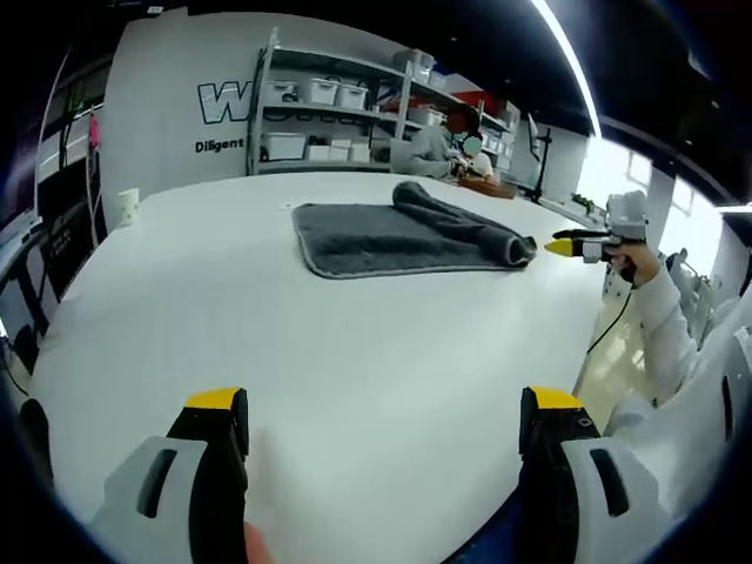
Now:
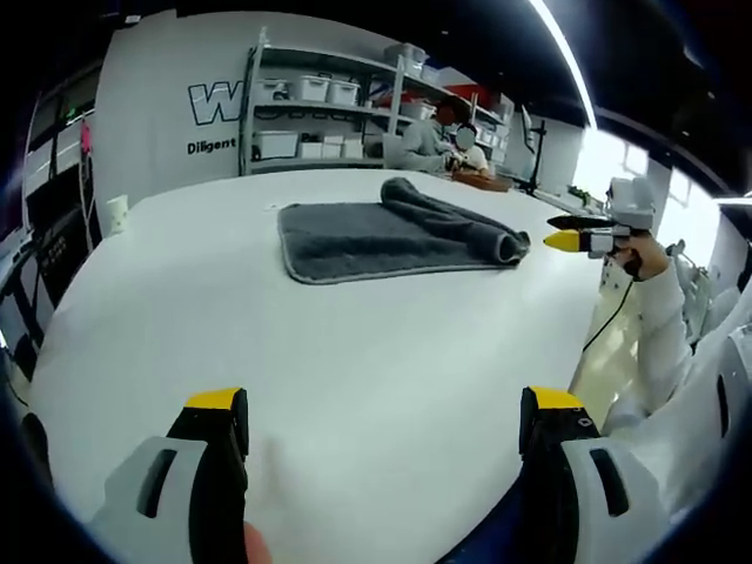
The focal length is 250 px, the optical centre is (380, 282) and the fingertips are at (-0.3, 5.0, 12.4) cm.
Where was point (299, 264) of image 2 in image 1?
[319, 260]
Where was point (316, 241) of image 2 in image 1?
[336, 238]
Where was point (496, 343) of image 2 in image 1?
[506, 340]
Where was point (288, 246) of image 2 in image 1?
[307, 242]
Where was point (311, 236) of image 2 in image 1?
[330, 234]
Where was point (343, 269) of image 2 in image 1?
[362, 266]
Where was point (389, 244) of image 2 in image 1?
[405, 244]
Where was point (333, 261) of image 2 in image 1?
[351, 258]
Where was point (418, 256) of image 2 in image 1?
[433, 256]
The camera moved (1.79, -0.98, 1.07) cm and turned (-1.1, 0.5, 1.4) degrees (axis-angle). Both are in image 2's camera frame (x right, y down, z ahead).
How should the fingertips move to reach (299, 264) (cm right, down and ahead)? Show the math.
Same point in image 1: (319, 260)
Lens distortion: too large to triangulate
Depth by eye ≈ 28.5 cm
Right of the camera ≈ -9.7 cm
Down from the camera ≈ -2.1 cm
From the fingertips = (right, down, depth) - fingertips = (-9.7, -2.1, 28.5) - (-0.3, 5.0, 12.4) = (-9.4, -7.1, 16.1) cm
Between the fingers? no
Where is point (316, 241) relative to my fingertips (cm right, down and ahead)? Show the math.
Same point in image 1: (336, 238)
Lens distortion: too large to triangulate
Depth by eye ≈ 31.9 cm
Right of the camera ≈ -8.4 cm
Down from the camera ≈ -5.5 cm
From the fingertips = (right, down, depth) - fingertips = (-8.4, -5.5, 31.9) - (-0.3, 5.0, 12.4) = (-8.1, -10.5, 19.5) cm
Between the fingers? no
